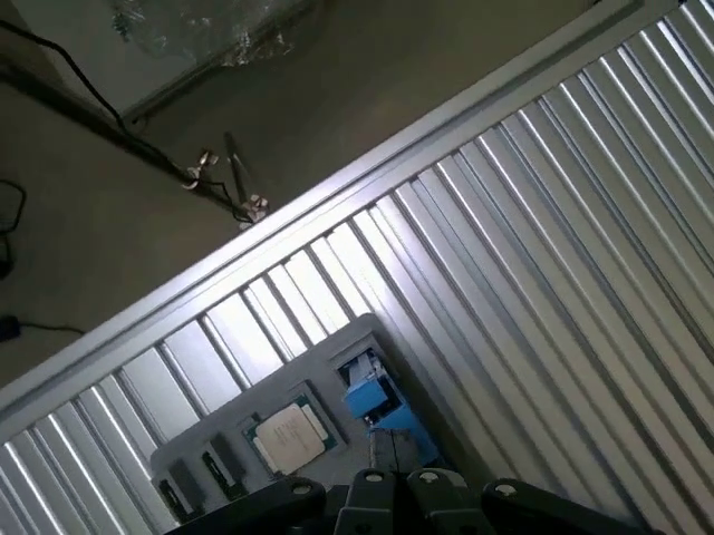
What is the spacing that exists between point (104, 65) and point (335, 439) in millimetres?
1175

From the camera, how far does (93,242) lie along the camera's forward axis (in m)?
1.186

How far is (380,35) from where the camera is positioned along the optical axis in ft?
3.950

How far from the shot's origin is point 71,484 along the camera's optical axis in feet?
1.108

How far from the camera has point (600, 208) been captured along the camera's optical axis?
346 mm

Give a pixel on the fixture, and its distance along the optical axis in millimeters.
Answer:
(336, 348), 334 millimeters

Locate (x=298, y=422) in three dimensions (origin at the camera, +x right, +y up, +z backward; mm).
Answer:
(-42, -108, -315)

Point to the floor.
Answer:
(111, 168)

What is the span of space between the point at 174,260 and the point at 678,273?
111.8 centimetres

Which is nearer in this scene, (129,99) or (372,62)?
(129,99)

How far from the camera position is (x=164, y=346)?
34.5cm

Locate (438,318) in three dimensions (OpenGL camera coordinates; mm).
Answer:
(64, -35, -342)

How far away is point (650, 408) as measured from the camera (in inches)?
13.29

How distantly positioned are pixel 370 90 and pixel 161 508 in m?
1.108

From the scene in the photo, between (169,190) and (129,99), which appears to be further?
(169,190)

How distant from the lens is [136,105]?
3.576 ft

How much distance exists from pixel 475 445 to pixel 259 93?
1.120m

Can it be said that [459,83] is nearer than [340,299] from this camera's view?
No

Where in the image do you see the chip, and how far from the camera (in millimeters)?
[288,433], 315 millimeters

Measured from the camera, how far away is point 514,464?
0.336 meters
